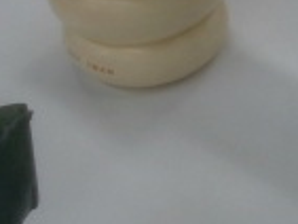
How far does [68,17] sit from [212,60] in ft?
0.298

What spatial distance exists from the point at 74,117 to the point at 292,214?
0.434 ft

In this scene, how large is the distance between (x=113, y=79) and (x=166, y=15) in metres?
0.053

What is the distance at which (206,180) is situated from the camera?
0.226 meters

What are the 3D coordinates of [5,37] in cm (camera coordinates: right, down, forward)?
(-9.9, -5.3, 33.6)

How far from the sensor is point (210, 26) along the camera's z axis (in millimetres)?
263

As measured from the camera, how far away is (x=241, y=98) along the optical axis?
0.260m

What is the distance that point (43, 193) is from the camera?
23.8 centimetres

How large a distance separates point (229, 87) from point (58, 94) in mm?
103

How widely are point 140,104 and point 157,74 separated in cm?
2.0

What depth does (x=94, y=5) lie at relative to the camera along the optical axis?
0.775 ft

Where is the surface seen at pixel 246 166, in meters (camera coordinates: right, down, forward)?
(0.049, 0.027, 0.228)

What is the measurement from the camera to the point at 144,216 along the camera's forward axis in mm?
219

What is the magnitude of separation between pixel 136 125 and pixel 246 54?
85mm

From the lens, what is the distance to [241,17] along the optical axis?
0.311 metres

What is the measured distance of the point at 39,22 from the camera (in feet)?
1.123

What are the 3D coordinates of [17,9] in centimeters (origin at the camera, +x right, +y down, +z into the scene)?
(-9.7, -7.8, 35.8)

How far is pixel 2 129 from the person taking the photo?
0.082m
